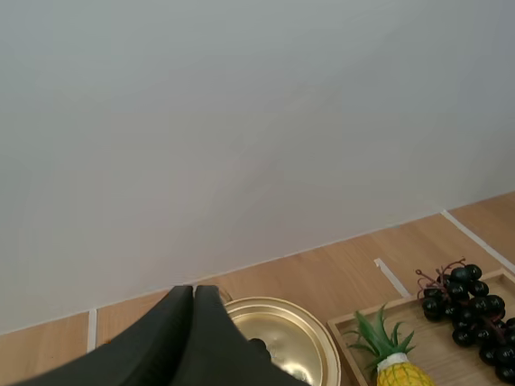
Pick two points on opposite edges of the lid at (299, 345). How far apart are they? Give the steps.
True size ≈ 13.8 cm
Edges: (247, 298), (339, 380)
Apparent size = √((339 − 247)² + (380 − 298)²) = 123 px
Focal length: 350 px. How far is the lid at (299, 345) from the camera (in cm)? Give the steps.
Distance from the camera = focal length × true size / apparent size = 350 × 13.8 / 123 = 39.3 cm
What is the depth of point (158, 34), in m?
0.343
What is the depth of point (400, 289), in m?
0.499
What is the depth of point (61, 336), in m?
0.520
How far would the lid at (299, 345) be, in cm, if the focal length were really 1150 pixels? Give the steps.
Distance from the camera = focal length × true size / apparent size = 1150 × 13.8 / 123 = 129.0 cm
